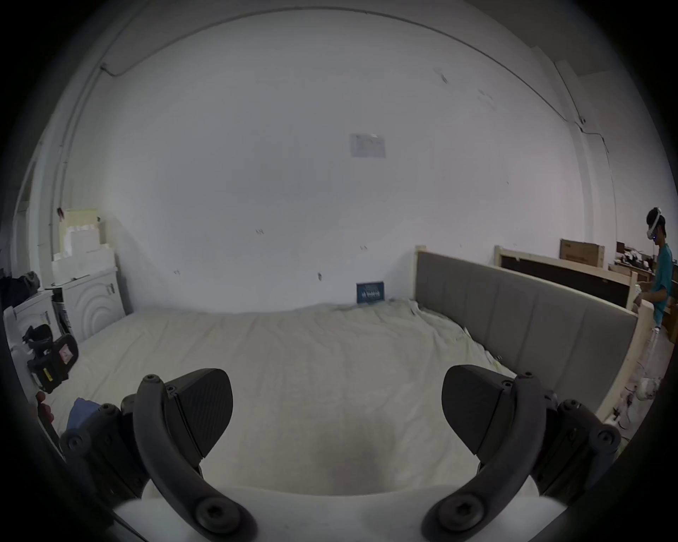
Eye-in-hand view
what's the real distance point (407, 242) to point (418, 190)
35.8 cm.
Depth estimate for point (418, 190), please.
117.4 cm.
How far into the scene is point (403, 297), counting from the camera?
129.5 cm.
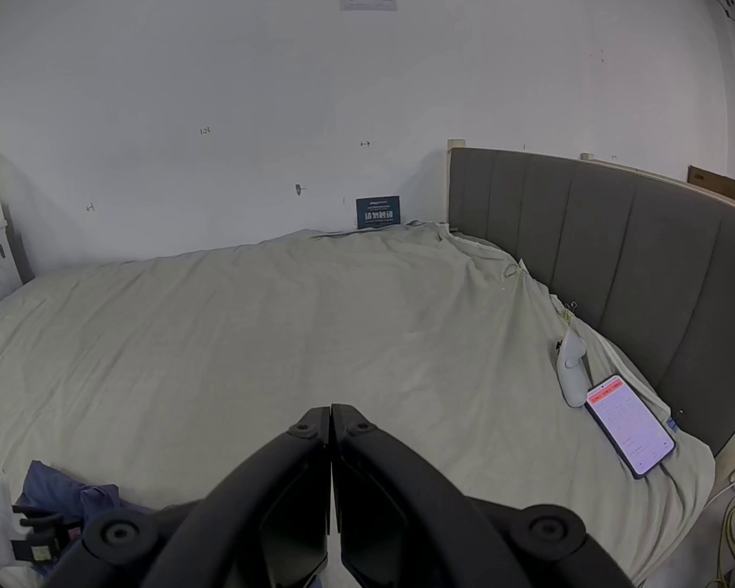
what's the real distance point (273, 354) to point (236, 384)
8.8 cm.
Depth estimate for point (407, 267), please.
76.3 cm.
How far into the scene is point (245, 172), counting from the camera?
103.3 cm.
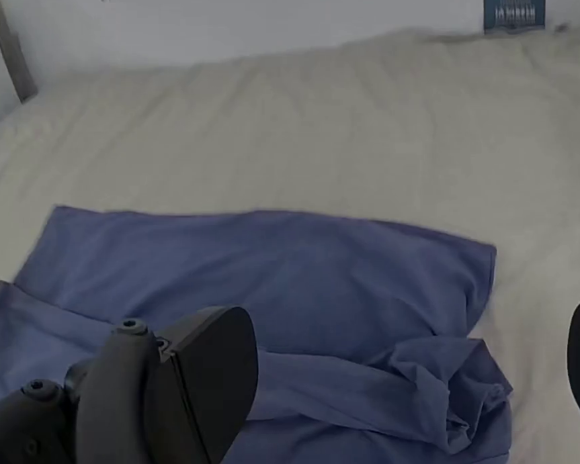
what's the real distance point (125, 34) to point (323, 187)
109.0 cm.
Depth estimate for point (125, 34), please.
115.6 cm.
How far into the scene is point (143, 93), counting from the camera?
95.7 cm.
